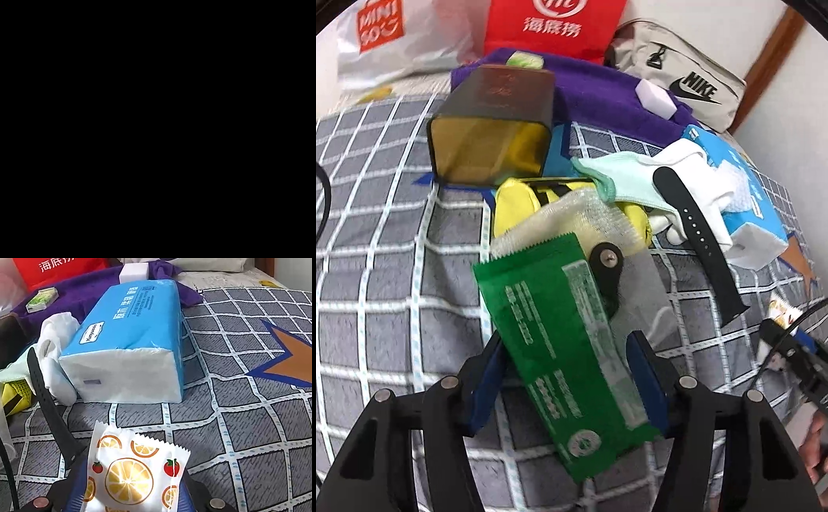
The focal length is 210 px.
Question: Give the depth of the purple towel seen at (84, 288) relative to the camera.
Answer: Its depth is about 42.4 cm.

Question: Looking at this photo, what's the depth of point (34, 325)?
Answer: Around 28.5 cm.

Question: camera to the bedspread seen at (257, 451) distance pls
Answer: Somewhere near 11.3 cm.

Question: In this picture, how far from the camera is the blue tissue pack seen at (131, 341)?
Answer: Approximately 13.7 cm.

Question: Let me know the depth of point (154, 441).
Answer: Estimated at 10.7 cm.

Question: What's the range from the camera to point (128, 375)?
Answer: 14.8 cm from the camera.

